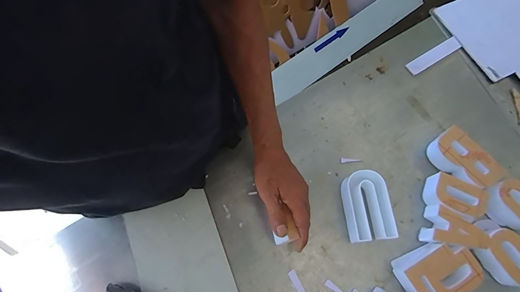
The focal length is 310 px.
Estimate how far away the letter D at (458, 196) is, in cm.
51.5
